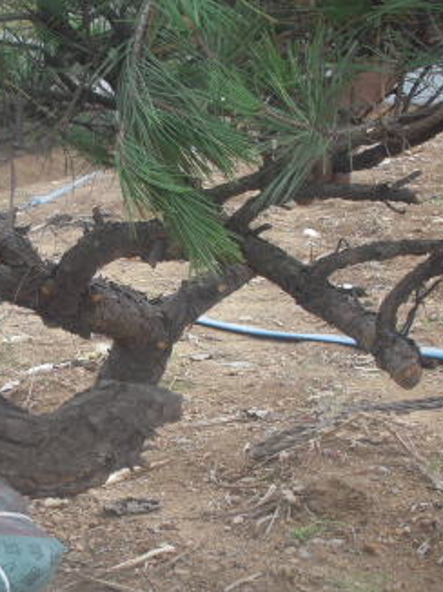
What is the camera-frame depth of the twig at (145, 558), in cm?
190.4
